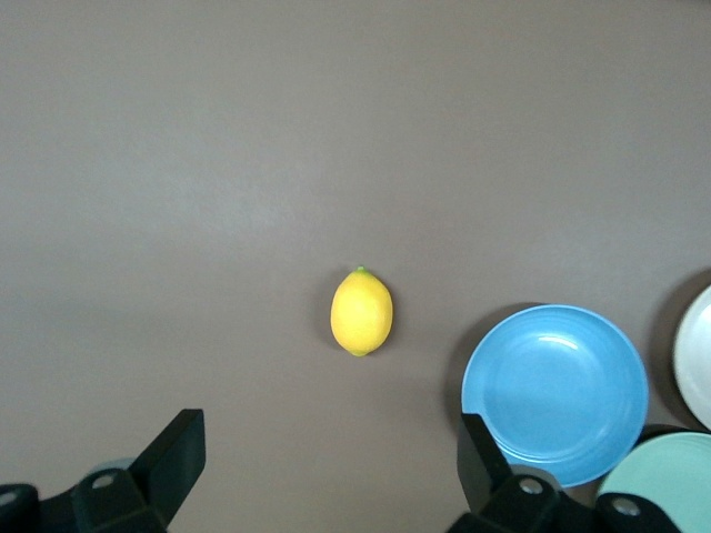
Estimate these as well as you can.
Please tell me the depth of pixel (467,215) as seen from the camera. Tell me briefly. Looking through the camera, pixel (467,215) is about 479 millimeters away.
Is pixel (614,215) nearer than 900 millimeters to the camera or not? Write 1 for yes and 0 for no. 1
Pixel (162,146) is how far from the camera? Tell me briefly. The camera sees pixel (162,146) at a depth of 483 millimeters.
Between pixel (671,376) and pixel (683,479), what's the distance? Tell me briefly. The vector from pixel (671,376) to pixel (683,479) has a length of 108 millimeters.
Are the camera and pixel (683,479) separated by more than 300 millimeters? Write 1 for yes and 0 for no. 1
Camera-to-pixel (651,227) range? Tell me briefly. Pixel (651,227) appears at a camera distance of 475 millimeters.
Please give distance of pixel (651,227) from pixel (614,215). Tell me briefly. Pixel (651,227) and pixel (614,215) sit about 43 millimeters from each other.
